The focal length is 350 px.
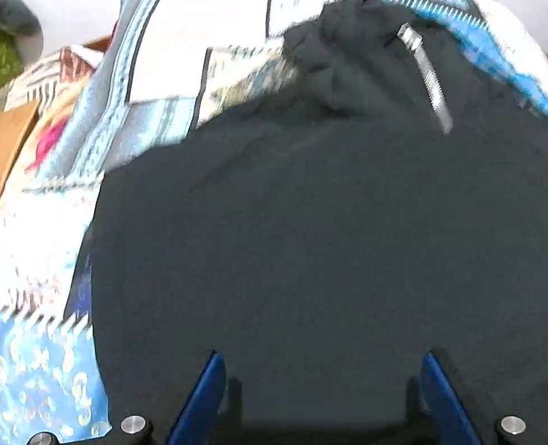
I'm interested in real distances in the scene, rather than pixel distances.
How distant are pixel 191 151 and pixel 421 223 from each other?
0.529 ft

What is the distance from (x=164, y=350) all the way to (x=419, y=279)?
13.9 centimetres

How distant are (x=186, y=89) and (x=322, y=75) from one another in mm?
180

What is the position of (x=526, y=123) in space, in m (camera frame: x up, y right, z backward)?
(0.106, 0.234, -0.258)

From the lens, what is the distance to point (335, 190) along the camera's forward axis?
0.207 m

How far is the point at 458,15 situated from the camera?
47.5cm

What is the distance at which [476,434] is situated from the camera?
2.39 inches

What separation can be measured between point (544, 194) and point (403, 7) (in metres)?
0.266

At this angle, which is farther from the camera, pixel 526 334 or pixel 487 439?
pixel 526 334

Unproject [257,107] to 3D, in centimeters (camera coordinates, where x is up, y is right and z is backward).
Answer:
(8.8, -1.4, -25.5)

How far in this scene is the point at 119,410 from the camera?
0.148 meters

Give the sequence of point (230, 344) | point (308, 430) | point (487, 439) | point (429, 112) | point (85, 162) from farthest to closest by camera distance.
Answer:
point (85, 162), point (429, 112), point (230, 344), point (308, 430), point (487, 439)

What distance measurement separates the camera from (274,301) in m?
0.170

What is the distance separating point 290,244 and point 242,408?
8.9cm

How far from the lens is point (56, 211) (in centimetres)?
25.7

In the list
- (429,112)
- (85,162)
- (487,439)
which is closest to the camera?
(487,439)

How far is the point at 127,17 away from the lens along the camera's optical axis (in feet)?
1.354

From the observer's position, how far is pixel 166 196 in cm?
22.0

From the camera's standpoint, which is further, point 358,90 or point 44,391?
point 358,90

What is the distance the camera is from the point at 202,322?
6.62 inches

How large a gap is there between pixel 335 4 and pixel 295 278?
14.23 inches

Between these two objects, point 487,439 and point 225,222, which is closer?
point 487,439

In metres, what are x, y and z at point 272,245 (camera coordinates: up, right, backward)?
(-0.012, -0.001, -0.189)
